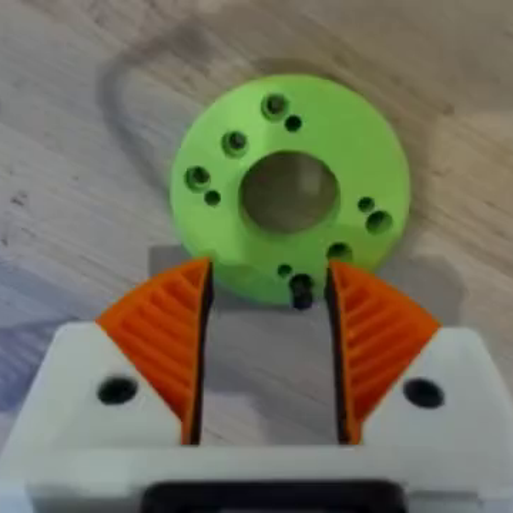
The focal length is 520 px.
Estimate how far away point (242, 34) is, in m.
0.192
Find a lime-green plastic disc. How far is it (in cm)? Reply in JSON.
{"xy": [288, 113], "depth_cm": 18.2}
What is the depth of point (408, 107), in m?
0.198
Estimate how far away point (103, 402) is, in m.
0.139
